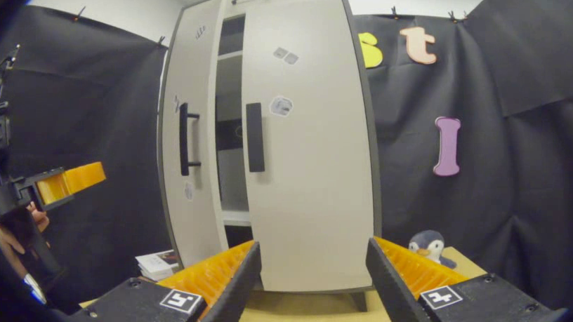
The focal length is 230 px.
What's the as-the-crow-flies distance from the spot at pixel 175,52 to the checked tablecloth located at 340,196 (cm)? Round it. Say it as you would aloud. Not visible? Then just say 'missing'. missing
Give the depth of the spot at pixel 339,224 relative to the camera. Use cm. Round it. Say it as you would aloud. Forty-five centimetres
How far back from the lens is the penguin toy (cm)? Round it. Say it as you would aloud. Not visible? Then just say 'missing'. Fifty-two centimetres
